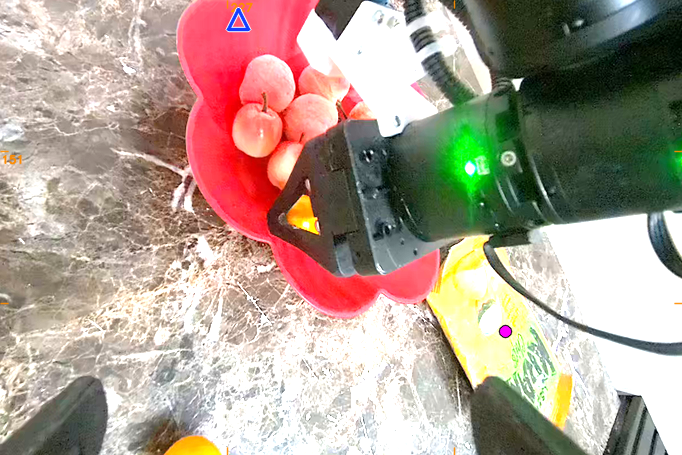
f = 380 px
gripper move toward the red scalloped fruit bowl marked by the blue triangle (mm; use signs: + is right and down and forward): -35, -66, 228
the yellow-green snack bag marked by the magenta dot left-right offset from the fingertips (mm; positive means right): 214
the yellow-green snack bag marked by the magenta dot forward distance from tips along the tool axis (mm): 204
